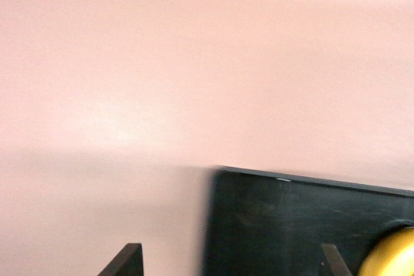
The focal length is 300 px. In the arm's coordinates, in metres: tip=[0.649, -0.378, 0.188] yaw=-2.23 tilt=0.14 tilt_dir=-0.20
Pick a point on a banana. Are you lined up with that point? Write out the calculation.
Banana: pixel (405, 256)
Going straight down, the gripper lands at: (251, 206)
Gap right in the picture: about 0.158 m
Gap up in the picture: about -0.046 m
Picture right, in the arm's axes = (cos(yaw), sin(yaw)) = (cos(-2.23), sin(-2.23)) = (-0.612, -0.790)
Picture up, in the arm's axes = (-sin(yaw), cos(yaw)) = (0.790, -0.612)
Move = gap right * picture right + gap up * picture up = 0.158 * (-0.612, -0.790) + (-0.046) * (0.790, -0.612) = (-0.133, -0.097) m
New position = tip + move = (0.649, -0.378) + (-0.133, -0.097) = (0.516, -0.475) m
Distance to move = sqrt((-0.133)^2 + (-0.097)^2) = 0.165 m
Lined up (within 0.02 m)? 0.165 >= 0.02, so no
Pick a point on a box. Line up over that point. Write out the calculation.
Box: pixel (309, 213)
Going straight down, the gripper lands at: (251, 206)
Gap right in the picture: about 0.067 m
Gap up in the picture: about -0.009 m
Picture right, in the arm's axes = (cos(yaw), sin(yaw)) = (cos(-2.23), sin(-2.23)) = (-0.612, -0.790)
Picture up, in the arm's axes = (-sin(yaw), cos(yaw)) = (0.790, -0.612)
Move = gap right * picture right + gap up * picture up = 0.067 * (-0.612, -0.790) + (-0.009) * (0.790, -0.612) = (-0.048, -0.047) m
New position = tip + move = (0.649, -0.378) + (-0.048, -0.047) = (0.601, -0.425) m
Distance to move = sqrt((-0.048)^2 + (-0.047)^2) = 0.067 m
Lined up already (within 0.02 m)? 0.067 >= 0.02, so no
